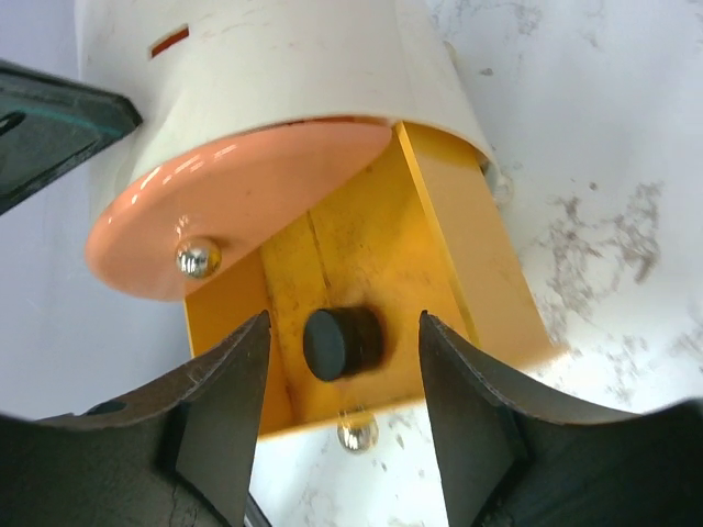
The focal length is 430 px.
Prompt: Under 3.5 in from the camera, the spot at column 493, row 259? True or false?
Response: false

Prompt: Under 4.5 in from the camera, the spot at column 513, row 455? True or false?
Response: true

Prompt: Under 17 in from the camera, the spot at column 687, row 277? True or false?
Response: true

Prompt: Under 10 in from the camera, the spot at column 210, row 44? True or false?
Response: true

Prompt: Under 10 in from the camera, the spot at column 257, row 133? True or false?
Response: true

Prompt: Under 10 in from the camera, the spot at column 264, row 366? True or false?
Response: true

